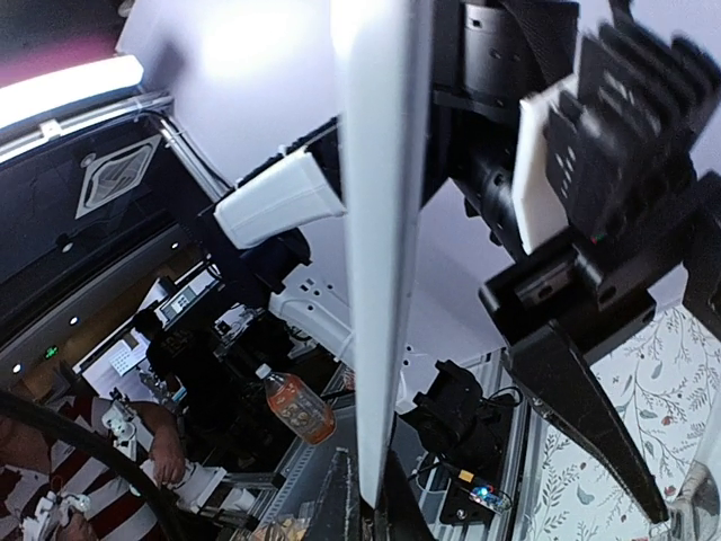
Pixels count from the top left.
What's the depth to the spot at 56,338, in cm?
374.1 centimeters
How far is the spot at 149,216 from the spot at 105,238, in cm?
74.5 centimeters
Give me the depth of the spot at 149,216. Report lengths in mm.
5025 millimeters
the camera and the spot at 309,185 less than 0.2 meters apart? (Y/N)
N
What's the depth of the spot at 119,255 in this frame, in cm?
465.6 centimeters
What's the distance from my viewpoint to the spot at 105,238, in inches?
179.8 inches
